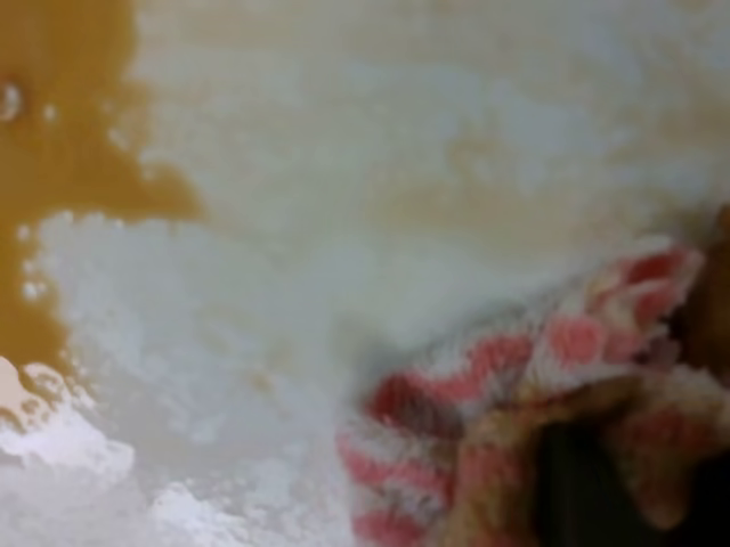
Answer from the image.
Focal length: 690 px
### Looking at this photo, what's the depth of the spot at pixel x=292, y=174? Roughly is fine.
14 centimeters.

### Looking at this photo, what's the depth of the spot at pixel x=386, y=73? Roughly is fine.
13 centimeters.

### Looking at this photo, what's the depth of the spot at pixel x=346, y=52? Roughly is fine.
13 centimeters.

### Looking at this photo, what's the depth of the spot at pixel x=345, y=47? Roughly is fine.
13 centimeters.

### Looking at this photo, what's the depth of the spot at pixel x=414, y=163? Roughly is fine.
13 centimeters.

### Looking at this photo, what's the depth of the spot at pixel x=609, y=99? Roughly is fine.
12 centimeters.

